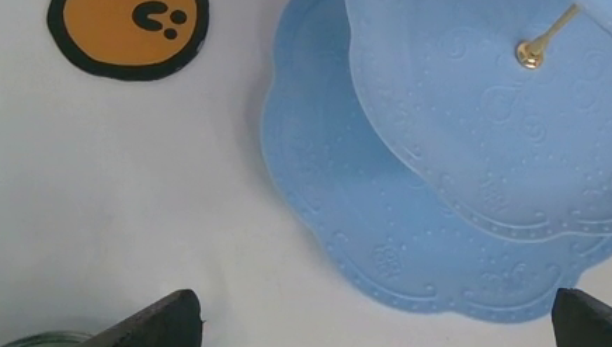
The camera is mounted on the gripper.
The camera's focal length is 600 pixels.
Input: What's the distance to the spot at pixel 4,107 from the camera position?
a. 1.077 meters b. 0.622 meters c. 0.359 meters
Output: c.
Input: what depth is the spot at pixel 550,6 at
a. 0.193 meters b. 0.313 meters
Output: b.
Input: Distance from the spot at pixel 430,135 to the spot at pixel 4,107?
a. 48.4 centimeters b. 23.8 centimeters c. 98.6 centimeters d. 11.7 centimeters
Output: b.
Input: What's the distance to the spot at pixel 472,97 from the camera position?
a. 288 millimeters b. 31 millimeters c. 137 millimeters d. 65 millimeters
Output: a.
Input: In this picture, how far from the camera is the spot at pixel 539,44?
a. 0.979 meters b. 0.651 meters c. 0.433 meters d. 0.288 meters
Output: d.
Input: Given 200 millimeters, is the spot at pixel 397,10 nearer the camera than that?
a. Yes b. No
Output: b.
